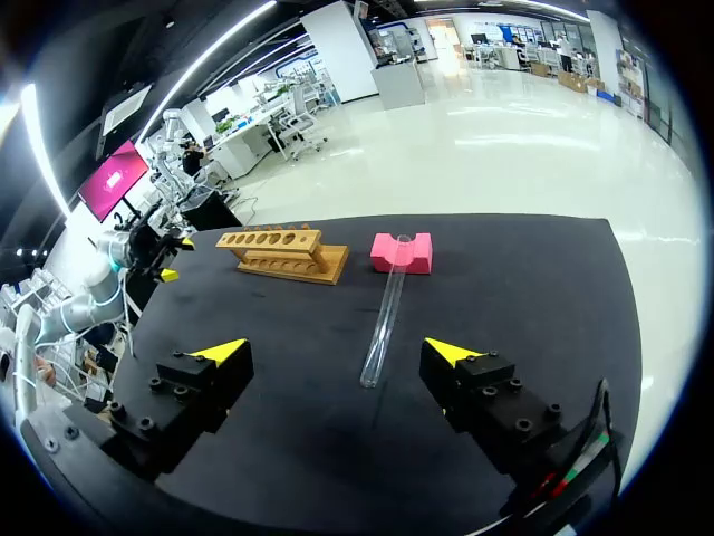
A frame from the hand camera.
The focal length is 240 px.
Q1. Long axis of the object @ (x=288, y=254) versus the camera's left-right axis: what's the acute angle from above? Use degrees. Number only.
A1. 17

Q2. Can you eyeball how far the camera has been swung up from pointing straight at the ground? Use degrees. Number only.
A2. 42

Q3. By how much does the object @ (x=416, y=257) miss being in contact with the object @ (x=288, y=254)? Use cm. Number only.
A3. 5.8

